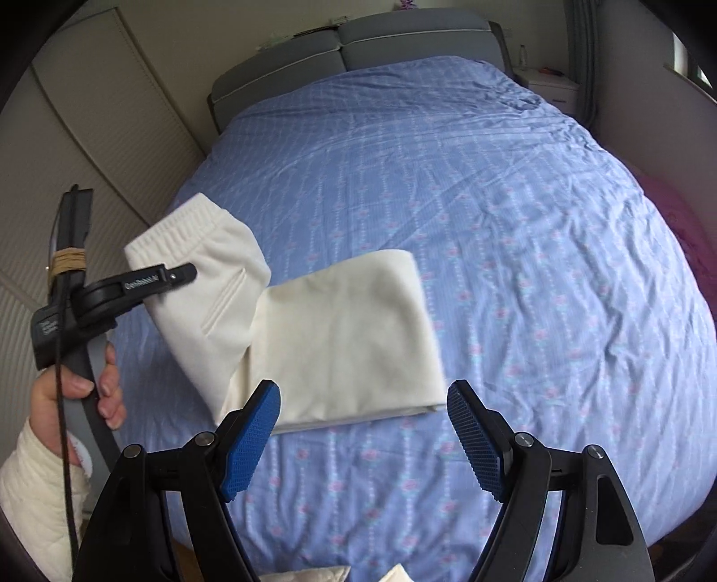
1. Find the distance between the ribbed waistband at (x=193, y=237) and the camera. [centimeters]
Looks like 26.1 centimeters.
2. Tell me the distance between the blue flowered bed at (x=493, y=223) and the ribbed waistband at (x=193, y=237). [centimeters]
Looks like 47.0 centimeters.
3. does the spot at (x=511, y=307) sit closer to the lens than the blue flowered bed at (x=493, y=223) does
yes
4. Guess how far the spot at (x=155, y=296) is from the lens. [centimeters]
I'd say 21.0 centimeters.
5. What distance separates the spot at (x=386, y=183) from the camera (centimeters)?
The camera is 56.3 centimeters from the spot at (x=386, y=183).
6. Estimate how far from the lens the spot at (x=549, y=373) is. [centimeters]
It's 30.3 centimeters away.
